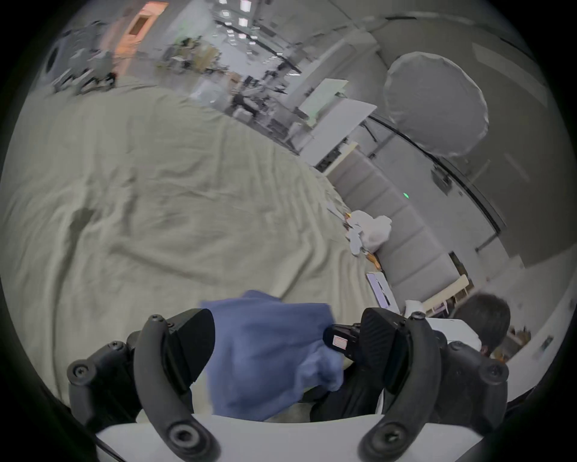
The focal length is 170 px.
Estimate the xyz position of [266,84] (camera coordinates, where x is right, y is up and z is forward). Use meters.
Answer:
(-0.481, 3.159, 2.769)

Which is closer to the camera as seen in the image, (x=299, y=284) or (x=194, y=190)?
(x=194, y=190)

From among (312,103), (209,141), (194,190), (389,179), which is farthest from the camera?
(312,103)

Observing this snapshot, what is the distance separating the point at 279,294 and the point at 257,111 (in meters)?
4.016

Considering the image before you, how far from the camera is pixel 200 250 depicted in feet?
0.772

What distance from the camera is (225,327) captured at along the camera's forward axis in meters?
0.179

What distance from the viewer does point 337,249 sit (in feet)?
1.931

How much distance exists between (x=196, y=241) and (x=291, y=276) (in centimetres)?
19.3

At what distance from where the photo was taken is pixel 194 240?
9.39 inches

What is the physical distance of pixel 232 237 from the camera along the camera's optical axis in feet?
0.972

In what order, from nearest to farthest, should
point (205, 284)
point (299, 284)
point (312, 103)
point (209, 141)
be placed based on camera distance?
point (205, 284) → point (299, 284) → point (209, 141) → point (312, 103)

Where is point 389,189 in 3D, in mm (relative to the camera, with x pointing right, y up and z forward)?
(605, 251, 892)

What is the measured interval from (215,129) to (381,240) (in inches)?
35.35

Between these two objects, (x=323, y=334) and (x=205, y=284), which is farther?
(x=323, y=334)

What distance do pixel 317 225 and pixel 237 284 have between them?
0.402 meters

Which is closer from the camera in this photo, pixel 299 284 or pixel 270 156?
pixel 299 284

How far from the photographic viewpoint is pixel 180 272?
0.192 meters

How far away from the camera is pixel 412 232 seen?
744 millimetres

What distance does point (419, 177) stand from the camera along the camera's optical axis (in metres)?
5.410

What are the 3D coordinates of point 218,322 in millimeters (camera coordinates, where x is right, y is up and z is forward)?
(-87, -113, 181)

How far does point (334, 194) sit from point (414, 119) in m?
0.942

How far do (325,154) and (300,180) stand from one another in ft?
7.467

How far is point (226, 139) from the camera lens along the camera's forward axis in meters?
0.554
